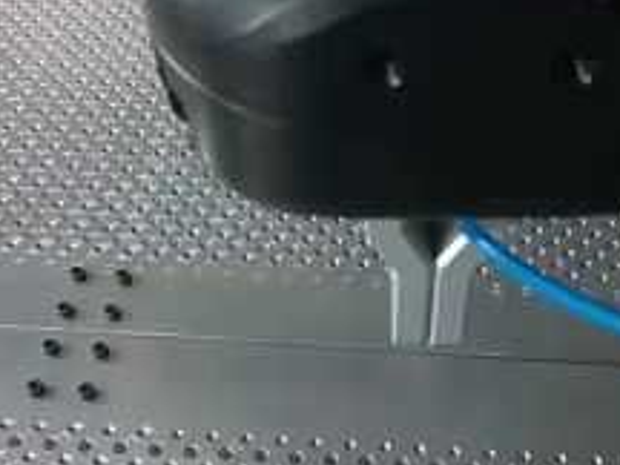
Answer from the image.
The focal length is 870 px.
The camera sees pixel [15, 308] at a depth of 57 cm.
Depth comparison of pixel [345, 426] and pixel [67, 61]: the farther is pixel [67, 61].
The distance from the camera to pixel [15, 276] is 59 cm.
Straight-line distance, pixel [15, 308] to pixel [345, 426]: 23 cm.
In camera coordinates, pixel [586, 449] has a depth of 48 cm.
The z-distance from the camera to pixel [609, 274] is 57 cm.
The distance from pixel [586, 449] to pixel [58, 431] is 30 cm.
